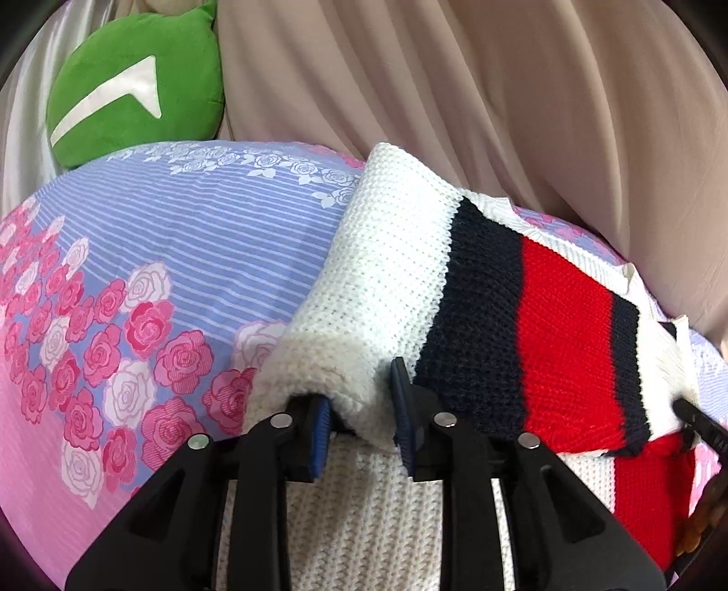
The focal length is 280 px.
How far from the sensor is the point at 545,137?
21.2cm

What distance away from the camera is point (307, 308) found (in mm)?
114

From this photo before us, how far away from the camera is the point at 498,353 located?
116 mm

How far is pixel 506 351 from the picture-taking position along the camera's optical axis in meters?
0.118

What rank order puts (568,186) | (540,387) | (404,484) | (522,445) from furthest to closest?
(568,186)
(540,387)
(404,484)
(522,445)

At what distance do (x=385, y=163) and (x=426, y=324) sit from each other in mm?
101

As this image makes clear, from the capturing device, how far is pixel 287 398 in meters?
0.092

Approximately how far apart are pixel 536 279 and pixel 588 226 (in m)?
0.230

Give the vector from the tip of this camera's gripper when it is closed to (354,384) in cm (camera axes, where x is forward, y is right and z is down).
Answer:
(-3.6, -0.2, -0.4)

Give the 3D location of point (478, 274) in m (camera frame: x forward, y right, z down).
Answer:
(0.139, 0.062, -0.012)

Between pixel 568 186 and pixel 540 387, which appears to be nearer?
pixel 540 387

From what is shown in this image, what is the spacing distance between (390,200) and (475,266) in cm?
5.8

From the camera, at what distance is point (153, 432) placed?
8.2 cm

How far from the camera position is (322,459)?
69mm

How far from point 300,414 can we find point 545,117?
1.036 feet

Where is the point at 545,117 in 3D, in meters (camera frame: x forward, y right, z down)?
(0.193, 0.183, -0.179)

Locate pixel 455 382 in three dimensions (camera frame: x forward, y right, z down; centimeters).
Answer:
(10.7, 3.8, 3.5)

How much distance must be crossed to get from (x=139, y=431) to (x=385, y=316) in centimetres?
11.9

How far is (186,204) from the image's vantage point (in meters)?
0.161

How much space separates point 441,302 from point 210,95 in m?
0.378

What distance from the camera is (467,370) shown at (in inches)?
4.33

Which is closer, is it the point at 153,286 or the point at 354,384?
the point at 354,384

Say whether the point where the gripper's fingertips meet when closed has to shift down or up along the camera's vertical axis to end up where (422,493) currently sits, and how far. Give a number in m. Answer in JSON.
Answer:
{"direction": "down", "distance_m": 0.041}

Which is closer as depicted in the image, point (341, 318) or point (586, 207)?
point (341, 318)

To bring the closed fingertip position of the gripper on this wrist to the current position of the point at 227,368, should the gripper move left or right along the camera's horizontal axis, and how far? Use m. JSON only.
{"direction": "left", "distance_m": 0.058}

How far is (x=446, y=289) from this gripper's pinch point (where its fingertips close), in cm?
5.6

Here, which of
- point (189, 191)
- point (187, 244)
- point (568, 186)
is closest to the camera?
point (187, 244)
